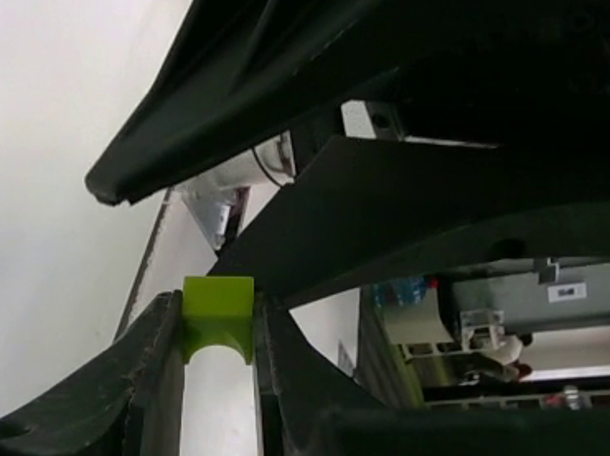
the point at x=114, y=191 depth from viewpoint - 13 cm.
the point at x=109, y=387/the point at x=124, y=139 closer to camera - The point at x=109, y=387.
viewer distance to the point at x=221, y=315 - 14 cm.
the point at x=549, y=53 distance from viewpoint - 15 cm.
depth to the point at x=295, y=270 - 16 cm.
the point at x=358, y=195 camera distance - 18 cm.
